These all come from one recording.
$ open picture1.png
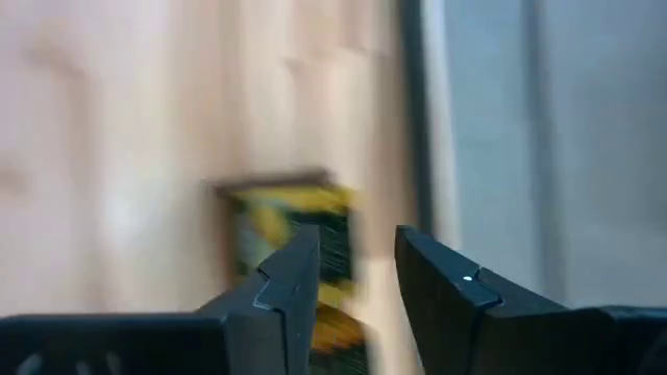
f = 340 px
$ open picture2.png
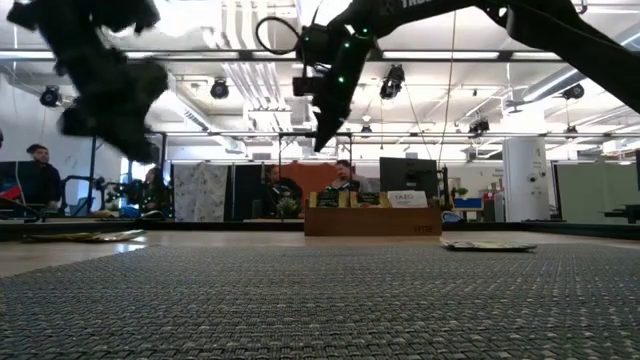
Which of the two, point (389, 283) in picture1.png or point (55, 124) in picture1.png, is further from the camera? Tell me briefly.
Point (389, 283) in picture1.png.
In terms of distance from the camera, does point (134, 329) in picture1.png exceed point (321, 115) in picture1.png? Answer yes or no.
No
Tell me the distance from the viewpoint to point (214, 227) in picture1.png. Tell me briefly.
That's 243 millimeters.
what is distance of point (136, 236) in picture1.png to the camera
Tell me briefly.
Maybe 227 millimeters.
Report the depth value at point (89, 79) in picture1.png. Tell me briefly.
218 millimeters.
